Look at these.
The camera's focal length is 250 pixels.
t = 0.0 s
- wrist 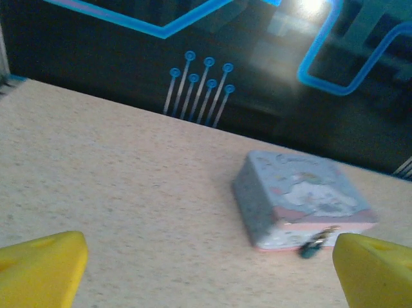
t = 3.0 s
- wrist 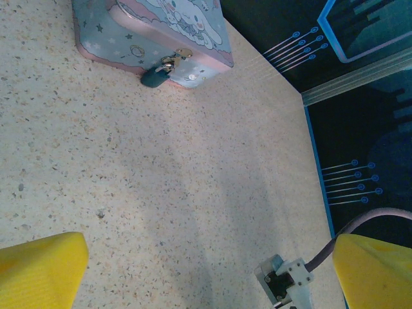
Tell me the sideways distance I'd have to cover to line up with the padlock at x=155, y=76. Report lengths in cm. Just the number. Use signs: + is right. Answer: -6.4
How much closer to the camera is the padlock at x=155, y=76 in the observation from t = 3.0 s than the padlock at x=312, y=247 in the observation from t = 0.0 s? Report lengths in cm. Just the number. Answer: 5.3
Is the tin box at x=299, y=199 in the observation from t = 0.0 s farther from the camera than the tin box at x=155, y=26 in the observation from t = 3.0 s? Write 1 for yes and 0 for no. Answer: 1
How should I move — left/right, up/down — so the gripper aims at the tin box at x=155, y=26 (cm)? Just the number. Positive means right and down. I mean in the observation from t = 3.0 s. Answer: [-5.1, -7.3]
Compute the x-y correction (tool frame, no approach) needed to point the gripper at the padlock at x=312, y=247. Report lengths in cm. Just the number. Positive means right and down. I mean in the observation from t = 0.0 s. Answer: [14.2, 19.8]
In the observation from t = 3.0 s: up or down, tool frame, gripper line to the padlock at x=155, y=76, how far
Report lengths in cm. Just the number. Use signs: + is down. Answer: -2.1
